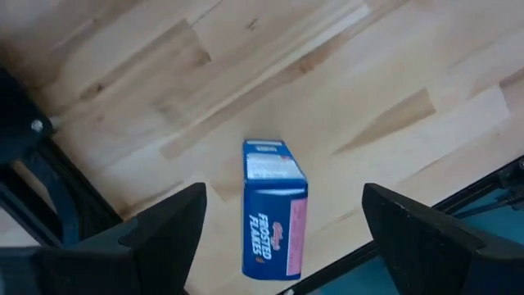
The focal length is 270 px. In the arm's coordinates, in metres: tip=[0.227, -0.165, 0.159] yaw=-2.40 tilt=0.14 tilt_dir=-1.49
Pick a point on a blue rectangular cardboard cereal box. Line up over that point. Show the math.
Blue rectangular cardboard cereal box: at (274, 207)
Going straight down, the gripper lands at: (259, 128)
Error right in the image ≈ 0.001 m
Error up in the image ≈ -0.028 m
Image right, in the arm's axes = (cos(yaw), sin(yaw)) = (cos(-2.40), sin(-2.40)) = (-0.737, -0.675)
Image up, in the arm's axes = (-sin(yaw), cos(yaw)) = (0.675, -0.737)
Move = error right × image right + error up × image up = 0.001 × (-0.737, -0.675) + (-0.028) × (0.675, -0.737) = (-0.020, 0.020) m
New position = tip + move = (0.227, -0.165) + (-0.020, 0.020) = (0.207, -0.145) m
Length of the move = √((-0.020)² + 0.020²) = 0.028 m
Lined up to begin with (within 0.02 m)? 0.028 ≥ 0.02, so no
